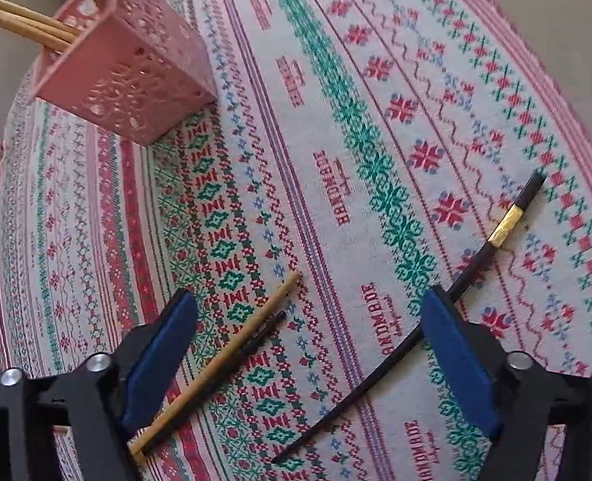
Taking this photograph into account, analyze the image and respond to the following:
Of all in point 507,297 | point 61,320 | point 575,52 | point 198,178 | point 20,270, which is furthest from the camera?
point 575,52

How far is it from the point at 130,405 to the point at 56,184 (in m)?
0.305

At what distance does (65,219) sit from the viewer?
0.262m

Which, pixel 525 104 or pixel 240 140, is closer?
pixel 525 104

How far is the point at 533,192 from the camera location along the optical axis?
0.127 metres

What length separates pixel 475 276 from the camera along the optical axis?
0.456 feet

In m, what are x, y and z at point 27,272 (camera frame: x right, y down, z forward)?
(-0.292, 0.044, 0.287)

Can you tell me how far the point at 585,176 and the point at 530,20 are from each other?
0.446 metres

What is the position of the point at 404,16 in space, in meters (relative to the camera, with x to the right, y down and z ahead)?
(0.064, -0.132, 0.163)

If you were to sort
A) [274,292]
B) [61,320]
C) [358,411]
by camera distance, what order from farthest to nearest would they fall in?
[61,320]
[274,292]
[358,411]

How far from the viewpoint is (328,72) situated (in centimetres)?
17.8

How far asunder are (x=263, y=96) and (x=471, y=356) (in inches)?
6.99

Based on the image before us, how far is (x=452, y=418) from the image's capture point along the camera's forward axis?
13.4cm

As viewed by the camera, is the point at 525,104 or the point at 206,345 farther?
the point at 206,345

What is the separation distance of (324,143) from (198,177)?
81 millimetres

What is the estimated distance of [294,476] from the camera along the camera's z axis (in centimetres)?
15.9

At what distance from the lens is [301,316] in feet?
0.554

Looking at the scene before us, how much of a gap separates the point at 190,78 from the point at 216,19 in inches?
3.41

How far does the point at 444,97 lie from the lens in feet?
0.496

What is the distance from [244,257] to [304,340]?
0.179ft

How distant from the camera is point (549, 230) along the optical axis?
12.6cm

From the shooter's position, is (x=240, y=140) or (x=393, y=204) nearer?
(x=393, y=204)

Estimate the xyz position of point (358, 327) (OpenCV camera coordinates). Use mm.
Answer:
(29, 42, 158)
